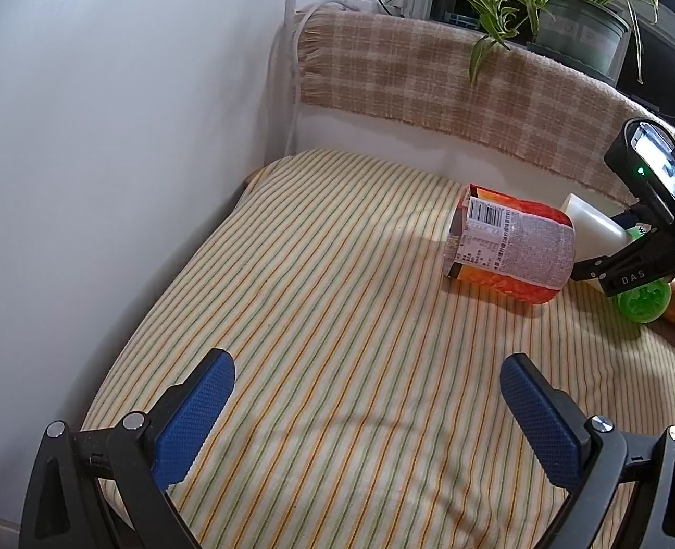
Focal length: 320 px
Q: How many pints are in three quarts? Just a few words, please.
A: Six pints
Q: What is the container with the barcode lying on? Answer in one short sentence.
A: It is lying on the striped cloth.
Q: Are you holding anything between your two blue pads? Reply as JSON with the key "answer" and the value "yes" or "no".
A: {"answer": "no"}
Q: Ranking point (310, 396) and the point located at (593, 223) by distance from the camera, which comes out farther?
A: the point located at (593, 223)
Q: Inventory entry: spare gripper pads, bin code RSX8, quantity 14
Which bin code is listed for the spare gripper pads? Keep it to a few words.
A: Bin code RSX8
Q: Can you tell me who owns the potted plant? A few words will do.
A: Can't tell from the photo.
